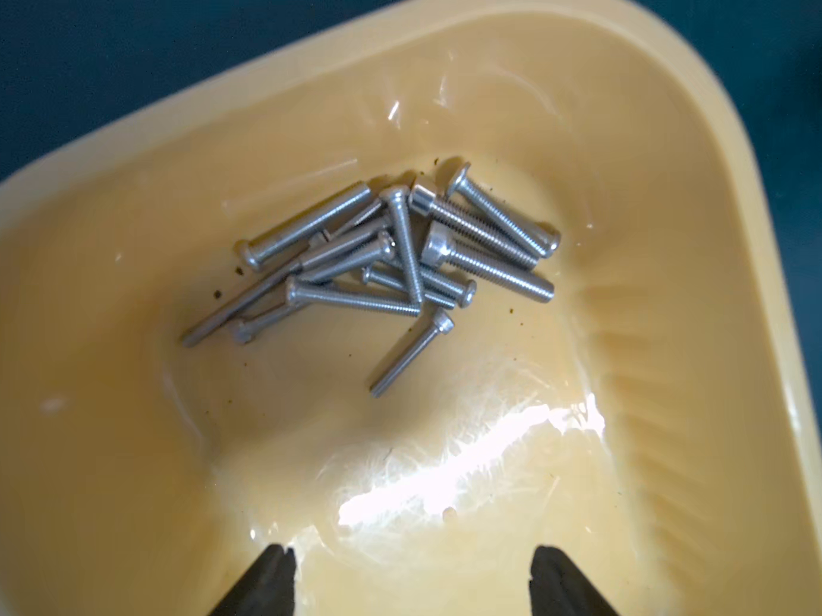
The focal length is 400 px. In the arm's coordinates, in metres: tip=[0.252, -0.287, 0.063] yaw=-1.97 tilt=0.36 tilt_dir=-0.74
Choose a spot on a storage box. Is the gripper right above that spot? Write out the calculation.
Storage box: pixel (34, 432)
Going straight down, the gripper lands at: (397, 478)
Offset right in the picture ≈ -0.079 m
Offset up in the picture ≈ 0.035 m
Picture right, in the arm's axes = (cos(yaw), sin(yaw)) = (cos(-1.97), sin(-1.97)) = (-0.389, -0.921)
Picture up, in the arm's axes = (-sin(yaw), cos(yaw)) = (0.921, -0.389)
Move = offset right · picture right + offset up · picture up = -0.079 · (-0.389, -0.921) + 0.035 · (0.921, -0.389) = (0.063, 0.059) m
Goal = tip + move = (0.252, -0.287) + (0.063, 0.059) = (0.315, -0.228) m
Length of the move = √(0.063² + 0.059²) = 0.086 m
Lined up (within 0.02 m)? 0.086 ≥ 0.02, so no
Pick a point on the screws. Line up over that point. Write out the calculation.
Screws: pixel (405, 238)
Going straight down, the gripper lands at: (397, 478)
Offset right in the picture ≈ 0.002 m
Offset up in the picture ≈ 0.078 m
Picture right, in the arm's axes = (cos(yaw), sin(yaw)) = (cos(-1.97), sin(-1.97)) = (-0.389, -0.921)
Picture up, in the arm's axes = (-sin(yaw), cos(yaw)) = (0.921, -0.389)
Move = offset right · picture right + offset up · picture up = 0.002 · (-0.389, -0.921) + 0.078 · (0.921, -0.389) = (0.071, -0.032) m
Goal = tip + move = (0.252, -0.287) + (0.071, -0.032) = (0.323, -0.319) m
Length of the move = √(0.071² + (-0.032)²) = 0.078 m
Lined up to begin with (within 0.02 m)? 0.078 ≥ 0.02, so no
